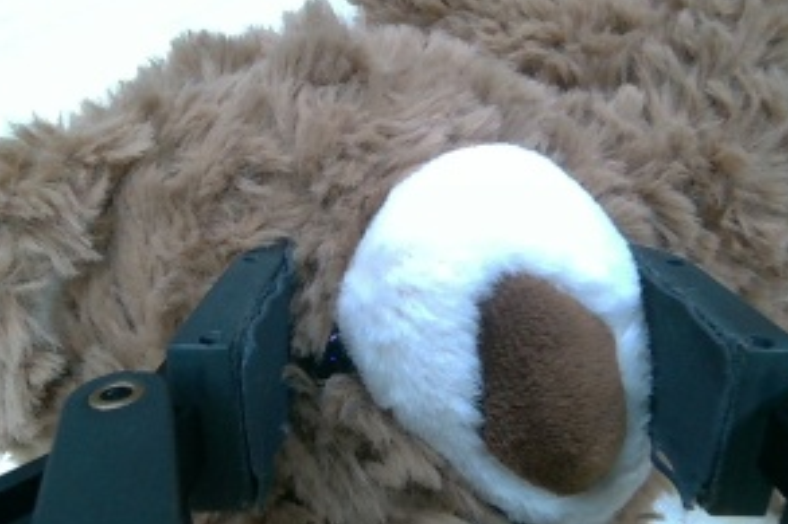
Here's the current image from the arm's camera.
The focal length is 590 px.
From the image, the width of the white muzzle is estimated at 4.6 cm.
From where the picture was taken, the white muzzle is about 6.7 cm away.
